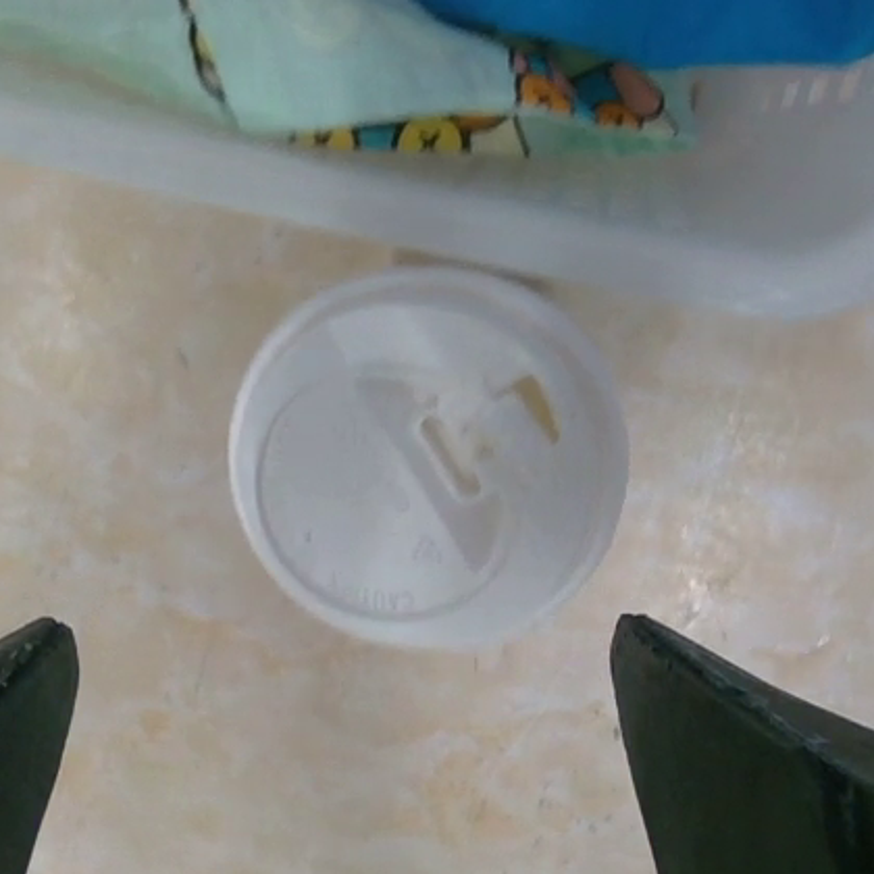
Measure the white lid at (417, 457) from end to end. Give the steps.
True size ≈ 8.7 cm
Endpoints: (232, 457), (627, 457)
Size in the image = 627 − 232 = 395 px
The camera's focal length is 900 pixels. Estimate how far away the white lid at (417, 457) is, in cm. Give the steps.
Distance = focal length × true size ÷ size in the image = 900 × 8.7 ÷ 395 = 19.8 cm
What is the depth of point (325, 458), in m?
0.199
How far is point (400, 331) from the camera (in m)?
0.185
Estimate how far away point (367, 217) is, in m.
0.194
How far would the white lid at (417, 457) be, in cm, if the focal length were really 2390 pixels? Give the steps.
Distance = focal length × true size ÷ size in the image = 2390 × 8.7 ÷ 395 = 52.6 cm
